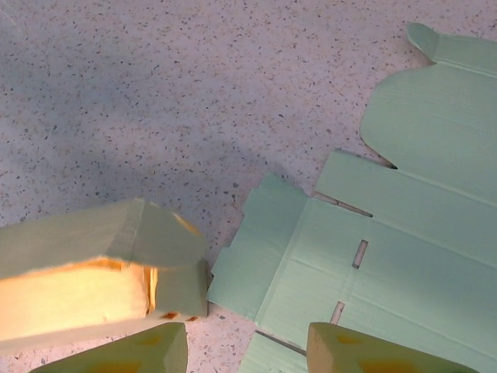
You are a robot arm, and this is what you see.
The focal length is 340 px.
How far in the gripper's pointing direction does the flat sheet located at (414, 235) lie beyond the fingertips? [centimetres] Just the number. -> 13.2
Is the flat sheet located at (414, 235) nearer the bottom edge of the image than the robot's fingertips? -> no
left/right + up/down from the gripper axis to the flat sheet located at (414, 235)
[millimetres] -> right by 116, down by 44
